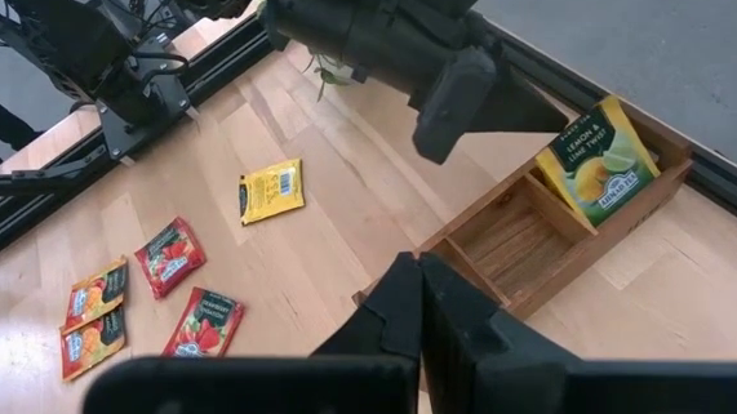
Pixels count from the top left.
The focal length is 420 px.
Between the spot at pixel [218, 285] and the spot at pixel [584, 38], the one that comes first in depth is the spot at pixel [218, 285].
Between the spot at pixel [18, 288] and the spot at pixel [700, 53], the object deeper in the scene is the spot at pixel [700, 53].
Looking through the camera, the spot at pixel [576, 133] is about 11.7 in away.
The direct distance between the spot at pixel [58, 284] and the spot at pixel [584, 38] works out to 63.4 in.
From the viewpoint of this photo, the spot at pixel [58, 284] is 19.6 in away.
The camera is separated from the spot at pixel [445, 218] by 14.6 in.
